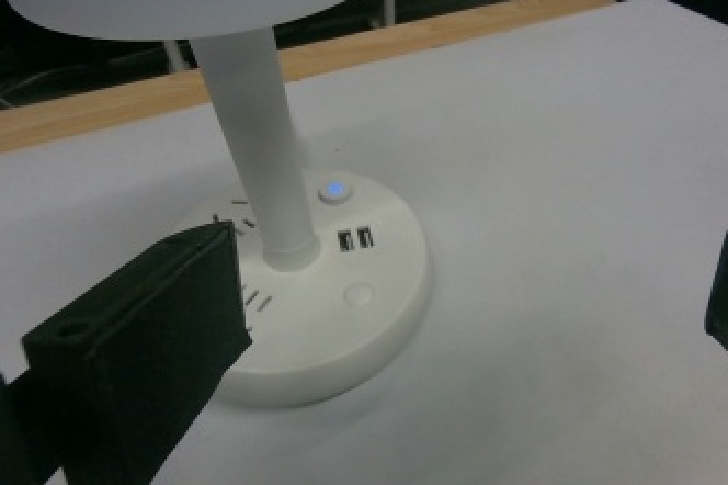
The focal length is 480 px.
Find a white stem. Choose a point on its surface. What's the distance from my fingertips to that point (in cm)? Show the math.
Where the fingertips would meet: pixel (470, 253), depth ~ 11.4 cm
White stem: pixel (237, 58), depth ~ 13.4 cm
Ahead = object depth - fingertip depth = 13.4 - 11.4 = 2.0 cm
Right of the fingertips ~ -6.4 cm
Down from the fingertips ~ -5.4 cm
Total distance = sqrt(ahead**2 + right**2 + down**2) = sqrt(2.0**2 + (-6.4)**2 + (-5.4)**2) = 8.6 cm
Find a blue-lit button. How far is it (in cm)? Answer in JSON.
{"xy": [334, 194], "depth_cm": 22.6}
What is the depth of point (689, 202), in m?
0.278
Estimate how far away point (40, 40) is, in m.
1.438
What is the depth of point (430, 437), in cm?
18.0
